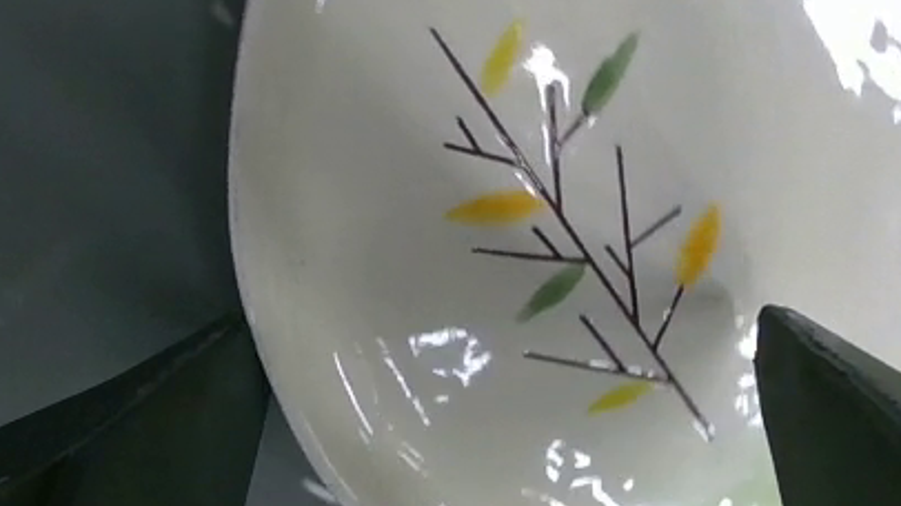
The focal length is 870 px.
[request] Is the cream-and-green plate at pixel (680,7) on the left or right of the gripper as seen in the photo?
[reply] Right, I think.
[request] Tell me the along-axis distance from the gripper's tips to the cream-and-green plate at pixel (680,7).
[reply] I'd say 3 cm.
